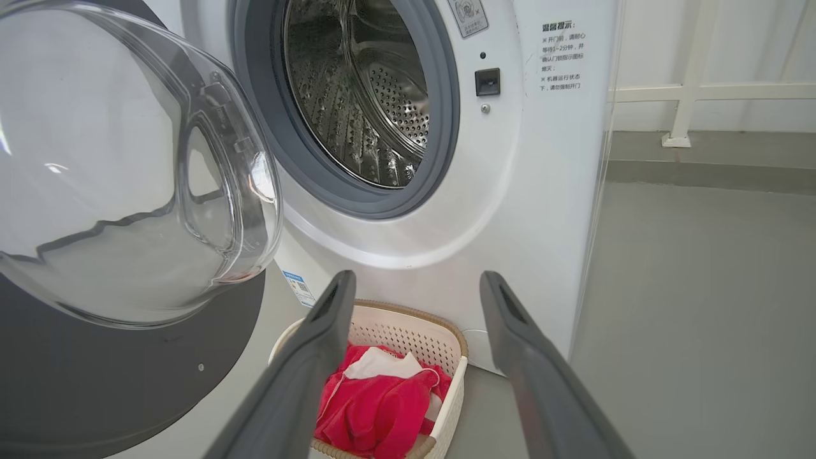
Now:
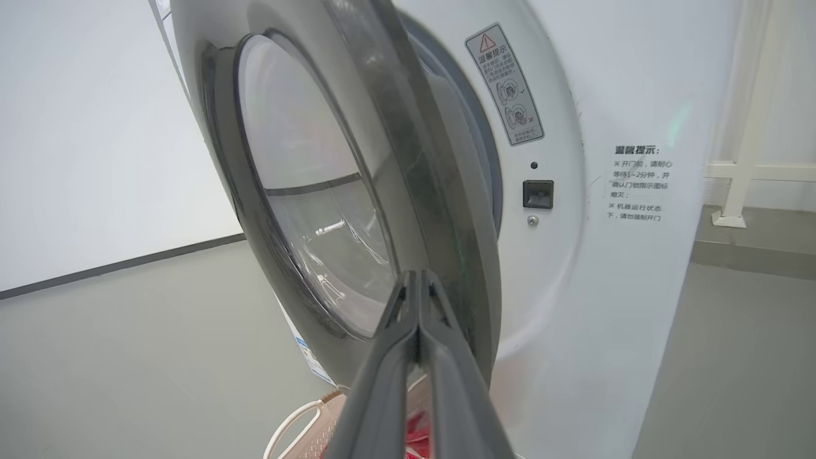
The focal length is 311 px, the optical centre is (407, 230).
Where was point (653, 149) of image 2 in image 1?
[570, 24]
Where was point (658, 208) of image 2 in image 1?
[577, 76]
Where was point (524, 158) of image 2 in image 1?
[474, 49]
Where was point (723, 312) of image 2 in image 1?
[665, 219]
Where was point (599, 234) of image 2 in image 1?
[535, 108]
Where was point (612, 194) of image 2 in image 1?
[542, 68]
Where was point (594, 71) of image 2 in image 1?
out of view
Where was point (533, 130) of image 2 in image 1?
[480, 21]
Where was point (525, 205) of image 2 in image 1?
[478, 94]
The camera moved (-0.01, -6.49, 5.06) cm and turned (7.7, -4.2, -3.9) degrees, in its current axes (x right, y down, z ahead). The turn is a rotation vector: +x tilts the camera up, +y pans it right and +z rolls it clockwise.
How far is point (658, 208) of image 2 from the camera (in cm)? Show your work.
Match in image 1: (577, 76)
Lens distortion: small
Corrected for the turn = (577, 76) rotated by (-7.7, 4.2, 3.9) degrees = (606, 132)
Disparity in y = 132 - 208 = -76 px
Pixels from centre = 132 - 230 = -98 px
Depth = (focal length × move down - pixels from centre × move ahead) / disparity = (311 × (-6.49) - (-98) × 5.06) / (-76) = (-2018.39 - (-495.88)) / (-76) = -1522.51 / (-76) = 20.0 cm
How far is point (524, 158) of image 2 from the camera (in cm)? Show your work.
Match in image 1: (474, 49)
Lens distortion: small
Corrected for the turn = (474, 49) rotated by (-7.7, 4.2, 3.9) degrees = (503, 104)
Disparity in y = 104 - 158 = -54 px
Pixels from centre = 104 - 230 = -126 px
Depth = (focal length × move down - pixels from centre × move ahead) / disparity = (311 × (-6.49) - (-126) × 5.06) / (-54) = (-2018.39 - (-637.56)) / (-54) = -1380.83 / (-54) = 25.6 cm
